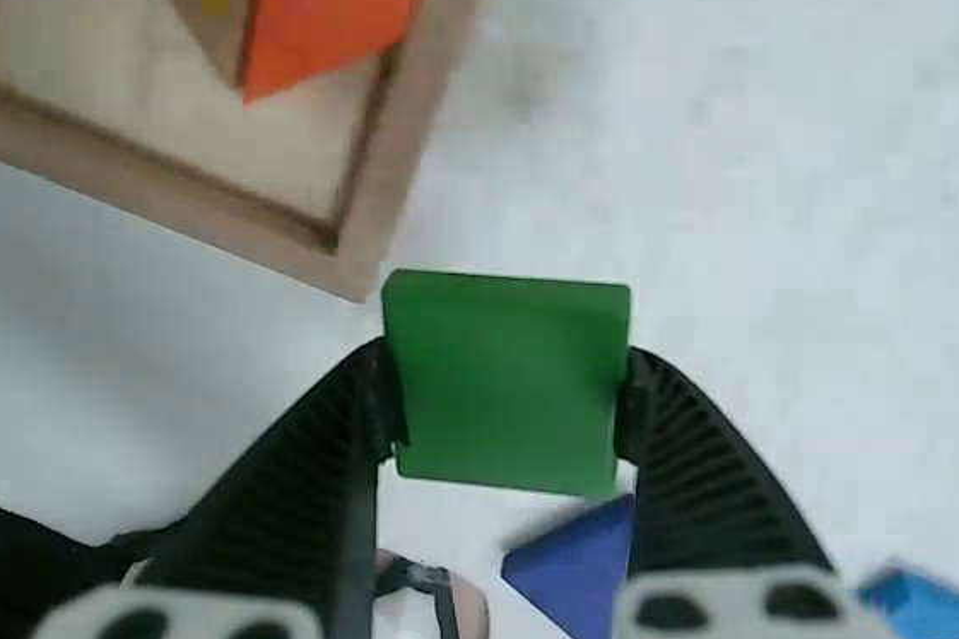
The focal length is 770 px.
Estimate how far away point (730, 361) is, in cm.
18.7
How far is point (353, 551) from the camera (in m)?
0.092
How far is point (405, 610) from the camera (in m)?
0.245
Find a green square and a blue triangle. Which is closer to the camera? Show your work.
Green square: at (503, 386), depth ≈ 12.4 cm
Blue triangle: at (582, 576), depth ≈ 22.5 cm
Compare the depths: 12.4 < 22.5
Closer to the camera: green square
